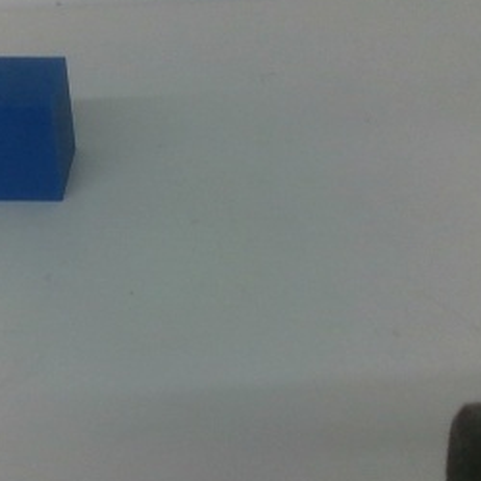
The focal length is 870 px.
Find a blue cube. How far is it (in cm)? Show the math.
Pixel: (10, 126)
Edges: (6, 56), (6, 201)
Size in pixels = 201 − 56 = 145 px
True size ≈ 6.6 cm
Depth = focal length × true size ÷ size in pixels = 870 × 6.6 ÷ 145 = 39.6 cm
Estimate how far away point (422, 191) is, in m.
0.397
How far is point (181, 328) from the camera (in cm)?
32.8
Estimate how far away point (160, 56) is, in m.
0.526
